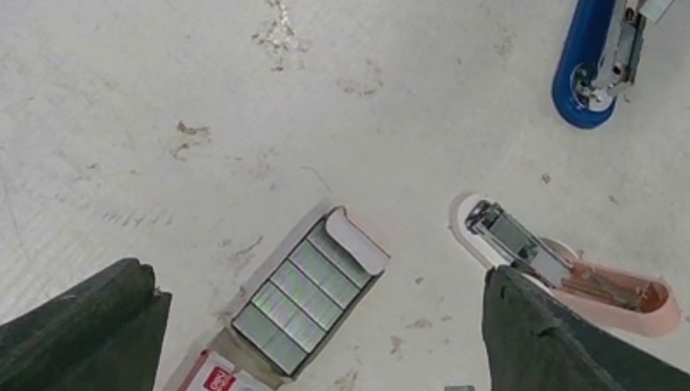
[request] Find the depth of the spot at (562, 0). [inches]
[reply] I'd say 17.0 inches.
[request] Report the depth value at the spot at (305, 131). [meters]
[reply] 0.363 meters from the camera.
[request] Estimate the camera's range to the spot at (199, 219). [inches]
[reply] Around 13.3 inches.
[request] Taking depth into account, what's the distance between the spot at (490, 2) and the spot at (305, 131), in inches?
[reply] Around 5.3 inches, point to point.
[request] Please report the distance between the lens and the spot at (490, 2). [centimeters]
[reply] The spot at (490, 2) sits about 41.5 centimeters away.
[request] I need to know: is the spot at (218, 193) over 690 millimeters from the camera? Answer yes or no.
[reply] No
